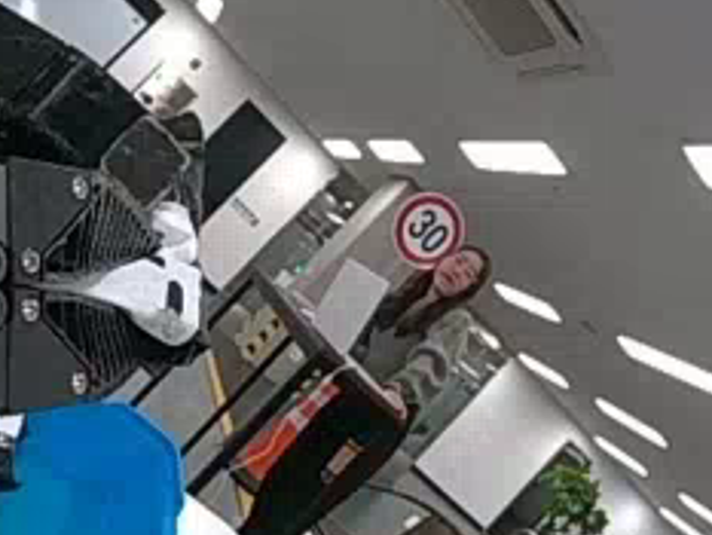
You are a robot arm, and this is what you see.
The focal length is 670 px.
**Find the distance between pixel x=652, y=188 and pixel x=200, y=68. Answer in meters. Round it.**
~5.01 m

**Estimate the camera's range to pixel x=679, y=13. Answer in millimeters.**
~2576 mm

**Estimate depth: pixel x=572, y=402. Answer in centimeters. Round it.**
~743 cm

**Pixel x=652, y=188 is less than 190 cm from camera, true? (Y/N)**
N

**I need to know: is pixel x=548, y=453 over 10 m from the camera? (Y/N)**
N

